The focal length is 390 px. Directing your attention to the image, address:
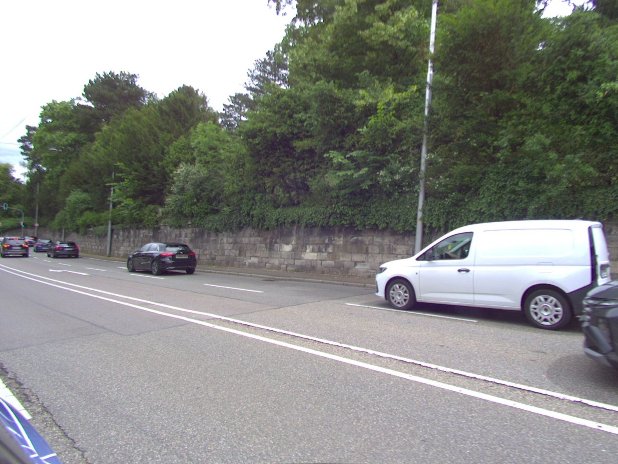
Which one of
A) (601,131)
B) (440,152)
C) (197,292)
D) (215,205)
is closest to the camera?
(601,131)

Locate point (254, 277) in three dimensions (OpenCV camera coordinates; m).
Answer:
(-2.43, 1.99, 17.35)

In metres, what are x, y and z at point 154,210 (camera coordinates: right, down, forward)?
(-12.42, -1.69, 31.55)

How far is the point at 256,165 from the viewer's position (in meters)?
17.7

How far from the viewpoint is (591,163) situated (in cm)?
908

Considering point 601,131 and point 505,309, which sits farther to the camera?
point 601,131

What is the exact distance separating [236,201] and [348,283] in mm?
8314

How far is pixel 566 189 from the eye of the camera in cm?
929

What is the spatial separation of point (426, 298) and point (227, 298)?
20.5 ft

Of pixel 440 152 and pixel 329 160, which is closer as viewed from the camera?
pixel 440 152

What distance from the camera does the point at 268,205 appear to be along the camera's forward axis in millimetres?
17886

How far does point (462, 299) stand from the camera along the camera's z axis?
23.2 feet

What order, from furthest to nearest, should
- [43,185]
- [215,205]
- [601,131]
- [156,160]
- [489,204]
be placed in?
[43,185] → [156,160] → [215,205] → [489,204] → [601,131]

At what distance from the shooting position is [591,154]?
9.09 m

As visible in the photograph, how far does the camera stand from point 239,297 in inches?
458

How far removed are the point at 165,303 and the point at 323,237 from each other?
6.89 m

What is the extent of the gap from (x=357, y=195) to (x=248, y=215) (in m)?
6.59

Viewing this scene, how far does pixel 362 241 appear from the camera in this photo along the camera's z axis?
14255 mm

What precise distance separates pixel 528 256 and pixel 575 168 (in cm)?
426

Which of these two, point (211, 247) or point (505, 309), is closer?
point (505, 309)

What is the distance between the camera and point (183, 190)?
2267 cm

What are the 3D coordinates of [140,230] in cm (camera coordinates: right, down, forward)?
(-1210, -9, 2806)

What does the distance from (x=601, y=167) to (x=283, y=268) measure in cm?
1190
